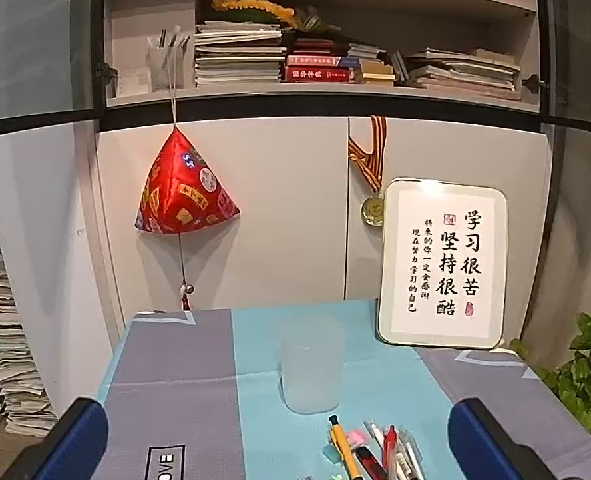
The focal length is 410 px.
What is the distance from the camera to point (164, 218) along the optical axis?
65.8 centimetres

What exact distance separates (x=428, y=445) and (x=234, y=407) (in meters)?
0.22

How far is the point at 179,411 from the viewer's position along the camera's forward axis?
427 millimetres

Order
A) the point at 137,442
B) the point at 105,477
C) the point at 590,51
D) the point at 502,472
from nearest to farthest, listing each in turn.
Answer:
1. the point at 502,472
2. the point at 105,477
3. the point at 137,442
4. the point at 590,51

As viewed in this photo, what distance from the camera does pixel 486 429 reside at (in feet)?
0.29

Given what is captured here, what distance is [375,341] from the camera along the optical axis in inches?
22.58

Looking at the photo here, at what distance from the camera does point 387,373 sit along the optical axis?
499mm

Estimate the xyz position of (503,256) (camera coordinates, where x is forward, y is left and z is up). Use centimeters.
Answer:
(55.0, -30.8, -1.8)

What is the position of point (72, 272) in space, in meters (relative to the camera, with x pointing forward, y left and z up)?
(0.768, 0.468, -0.059)

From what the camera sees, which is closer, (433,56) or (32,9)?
(32,9)

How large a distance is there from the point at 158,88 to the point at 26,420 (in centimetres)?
102.6

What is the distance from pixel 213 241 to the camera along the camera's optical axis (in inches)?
33.46

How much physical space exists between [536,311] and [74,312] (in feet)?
4.03

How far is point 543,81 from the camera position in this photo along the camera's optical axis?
0.82m

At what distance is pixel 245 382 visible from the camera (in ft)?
1.59

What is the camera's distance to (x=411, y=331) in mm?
560

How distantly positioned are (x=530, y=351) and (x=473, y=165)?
0.62 metres

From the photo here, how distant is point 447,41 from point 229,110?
0.69 metres

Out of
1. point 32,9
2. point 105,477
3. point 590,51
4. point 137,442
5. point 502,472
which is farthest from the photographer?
point 590,51

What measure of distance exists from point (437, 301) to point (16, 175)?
81.5 cm

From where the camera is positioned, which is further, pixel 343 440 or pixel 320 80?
pixel 320 80

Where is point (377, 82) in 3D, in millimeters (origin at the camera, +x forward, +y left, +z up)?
(860, -184, 357)
